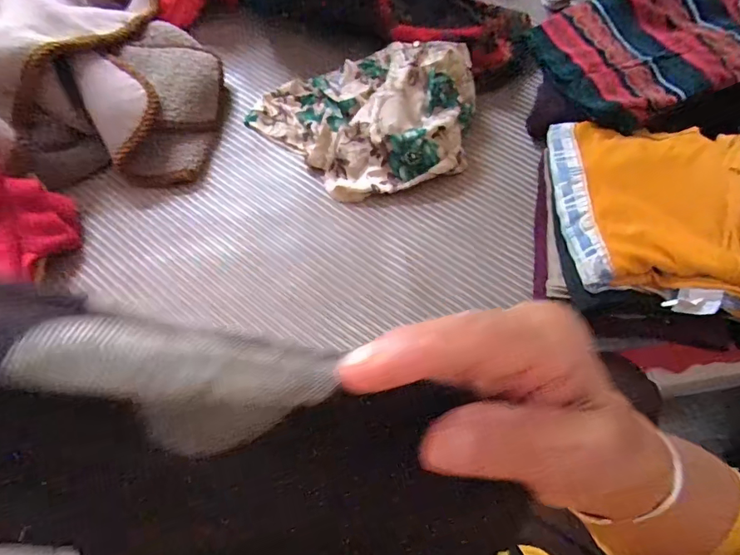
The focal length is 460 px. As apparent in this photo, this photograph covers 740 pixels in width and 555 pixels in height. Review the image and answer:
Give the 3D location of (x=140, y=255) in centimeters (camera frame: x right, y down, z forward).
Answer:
(-28.6, -2.6, 59.1)

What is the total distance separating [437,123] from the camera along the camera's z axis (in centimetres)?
60.0

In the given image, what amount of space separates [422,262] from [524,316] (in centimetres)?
44.0

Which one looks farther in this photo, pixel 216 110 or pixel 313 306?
pixel 216 110

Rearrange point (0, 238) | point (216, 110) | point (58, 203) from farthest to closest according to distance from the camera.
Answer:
point (216, 110)
point (58, 203)
point (0, 238)

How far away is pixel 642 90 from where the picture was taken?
578 mm

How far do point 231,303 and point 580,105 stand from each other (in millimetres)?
499

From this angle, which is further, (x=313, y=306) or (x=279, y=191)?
(x=279, y=191)

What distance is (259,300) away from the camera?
0.554m

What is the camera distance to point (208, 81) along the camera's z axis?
2.172ft

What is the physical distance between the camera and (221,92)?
710 millimetres

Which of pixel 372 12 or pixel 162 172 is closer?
pixel 162 172

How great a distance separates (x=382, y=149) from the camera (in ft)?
2.010

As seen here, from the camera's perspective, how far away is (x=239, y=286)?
56.3 centimetres

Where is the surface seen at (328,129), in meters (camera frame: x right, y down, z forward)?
(-0.055, -0.197, 0.637)

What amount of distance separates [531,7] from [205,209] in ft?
1.908

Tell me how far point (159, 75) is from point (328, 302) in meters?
0.387

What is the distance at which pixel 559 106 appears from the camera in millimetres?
616

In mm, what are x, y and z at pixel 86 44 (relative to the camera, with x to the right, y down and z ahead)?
(-352, -289, 609)

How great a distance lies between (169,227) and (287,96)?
9.89 inches

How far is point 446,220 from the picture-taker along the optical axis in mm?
612

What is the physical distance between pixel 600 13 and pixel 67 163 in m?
0.726

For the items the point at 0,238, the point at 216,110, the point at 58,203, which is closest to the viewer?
the point at 0,238
